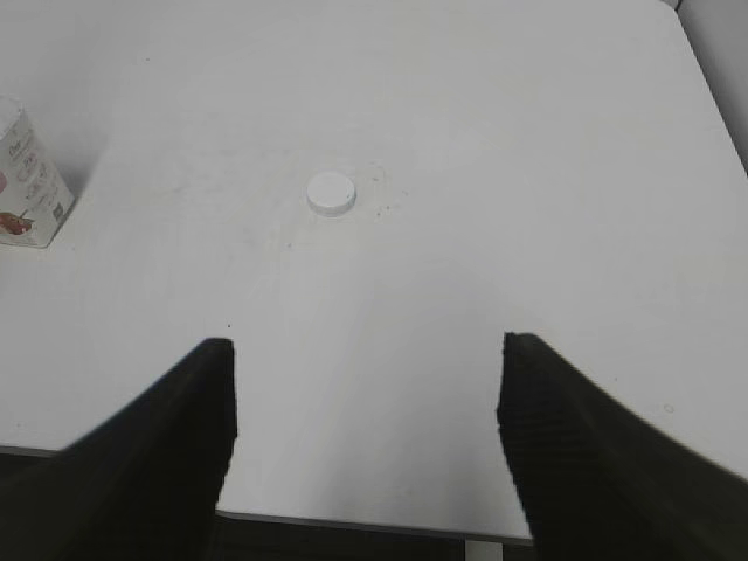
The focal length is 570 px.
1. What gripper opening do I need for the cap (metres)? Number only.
0.039
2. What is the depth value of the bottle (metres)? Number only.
0.389
